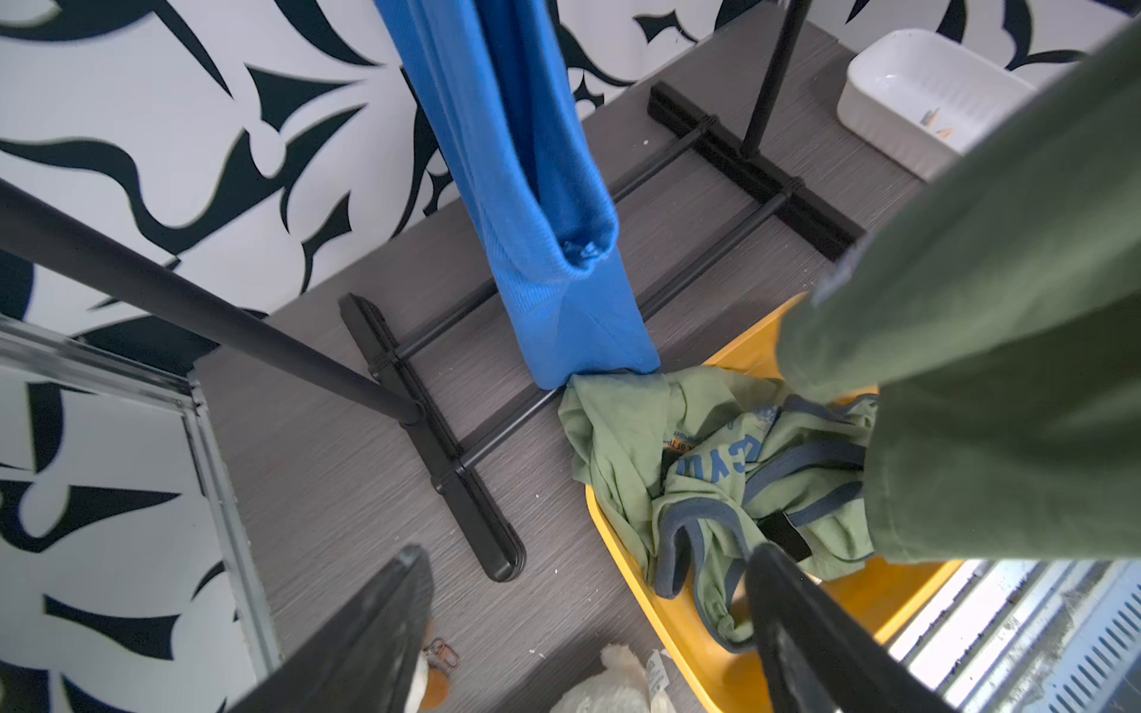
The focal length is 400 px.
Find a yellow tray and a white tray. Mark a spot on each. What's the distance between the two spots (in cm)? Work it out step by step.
Yellow tray: at (885, 592), depth ≈ 34.9 cm
White tray: at (921, 80), depth ≈ 61.2 cm
Difference across the image ≈ 63.8 cm
Depth difference = 61.2 - 34.9 = 26.3 cm
Distance = sqrt(difference across the image^2 + depth difference^2) = sqrt(63.8^2 + 26.3^2) = 69.0 cm
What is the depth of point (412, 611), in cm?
8.8
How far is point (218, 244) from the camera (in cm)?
48.1
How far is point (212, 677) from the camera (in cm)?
41.4
